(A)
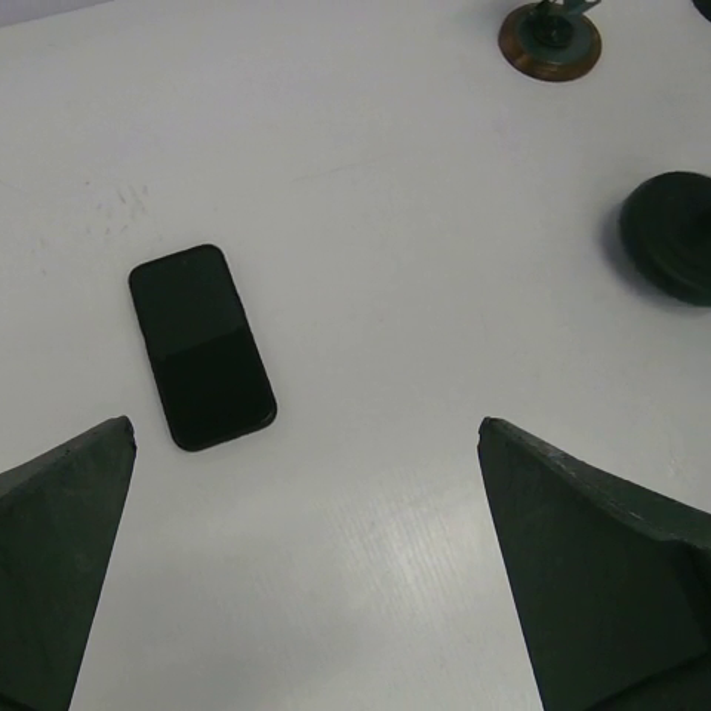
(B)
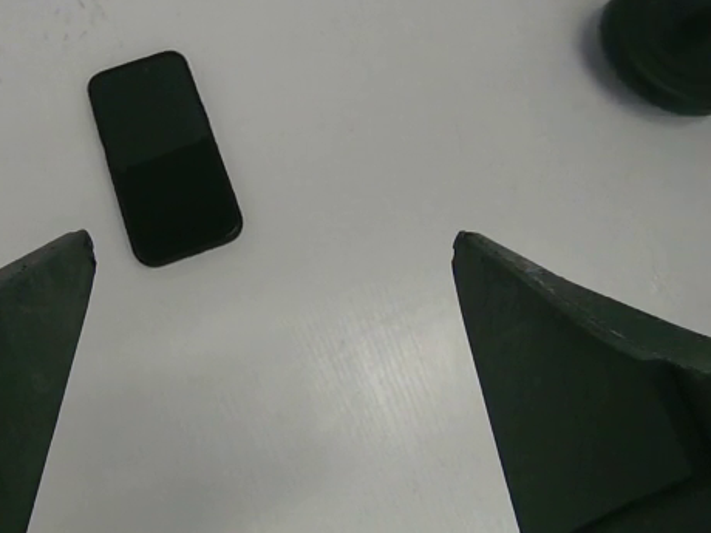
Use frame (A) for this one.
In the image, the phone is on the left.
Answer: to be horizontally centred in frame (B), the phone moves right.
